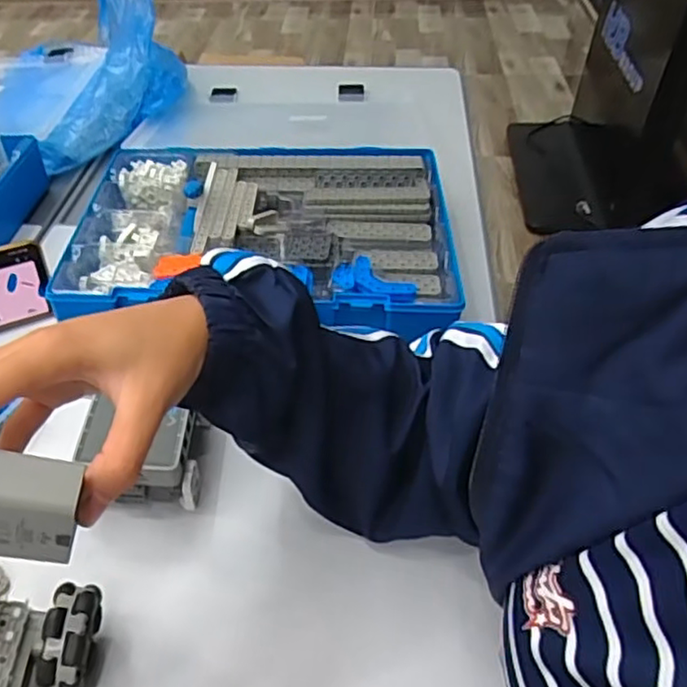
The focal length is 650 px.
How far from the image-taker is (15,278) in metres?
0.586

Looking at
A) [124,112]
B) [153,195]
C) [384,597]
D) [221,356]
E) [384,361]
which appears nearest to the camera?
[221,356]

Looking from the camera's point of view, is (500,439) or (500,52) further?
(500,52)

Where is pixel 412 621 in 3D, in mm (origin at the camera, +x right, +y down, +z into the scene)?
(41, 176, 436)

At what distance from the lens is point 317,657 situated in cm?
41.8

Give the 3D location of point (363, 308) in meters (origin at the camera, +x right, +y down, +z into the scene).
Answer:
(0.015, -0.031, 0.549)

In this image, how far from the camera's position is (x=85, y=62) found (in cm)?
90.7

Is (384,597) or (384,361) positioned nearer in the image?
(384,361)

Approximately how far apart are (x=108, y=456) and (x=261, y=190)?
0.455 metres

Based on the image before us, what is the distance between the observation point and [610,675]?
0.797 feet

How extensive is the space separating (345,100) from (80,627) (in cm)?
79.7

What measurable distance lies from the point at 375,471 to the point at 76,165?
60.6 centimetres

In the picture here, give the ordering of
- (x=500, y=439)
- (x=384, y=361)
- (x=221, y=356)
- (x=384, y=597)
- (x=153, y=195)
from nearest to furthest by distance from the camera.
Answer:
1. (x=500, y=439)
2. (x=221, y=356)
3. (x=384, y=361)
4. (x=384, y=597)
5. (x=153, y=195)

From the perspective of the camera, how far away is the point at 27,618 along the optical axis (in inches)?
14.33

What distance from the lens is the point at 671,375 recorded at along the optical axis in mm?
240

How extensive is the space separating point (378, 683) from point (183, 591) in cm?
13.5

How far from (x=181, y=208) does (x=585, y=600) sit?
56.6 centimetres

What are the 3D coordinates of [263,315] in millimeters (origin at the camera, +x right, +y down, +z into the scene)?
(-44, -16, 345)

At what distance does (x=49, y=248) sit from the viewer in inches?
28.60

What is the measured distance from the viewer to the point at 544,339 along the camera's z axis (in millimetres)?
266

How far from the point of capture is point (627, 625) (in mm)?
245

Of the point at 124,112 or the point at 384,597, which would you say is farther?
the point at 124,112

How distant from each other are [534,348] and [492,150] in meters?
1.798
